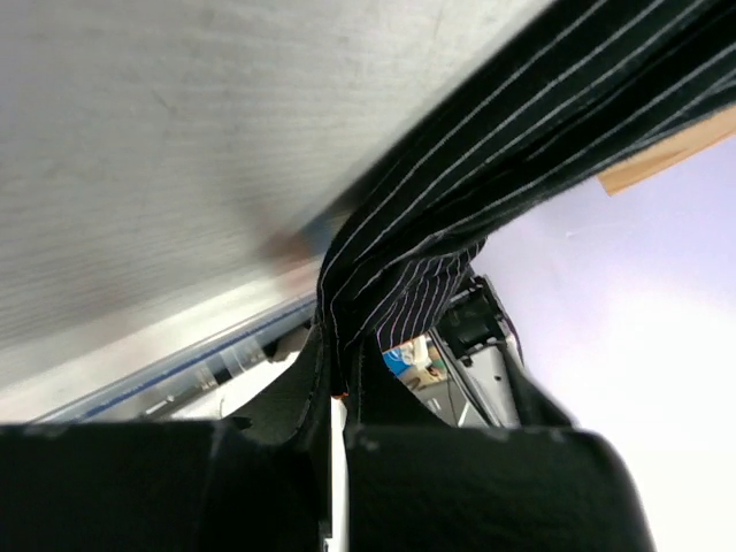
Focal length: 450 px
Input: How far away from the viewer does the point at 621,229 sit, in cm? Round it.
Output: I'd say 73 cm.
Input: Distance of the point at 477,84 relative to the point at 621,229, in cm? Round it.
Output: approx 75 cm
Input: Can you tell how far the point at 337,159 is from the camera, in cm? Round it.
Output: 9 cm from the camera.
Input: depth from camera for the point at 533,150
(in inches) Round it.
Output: 4 in or so.
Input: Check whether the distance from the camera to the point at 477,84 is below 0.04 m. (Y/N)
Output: N
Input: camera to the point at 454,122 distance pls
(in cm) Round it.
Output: Looks like 10 cm.
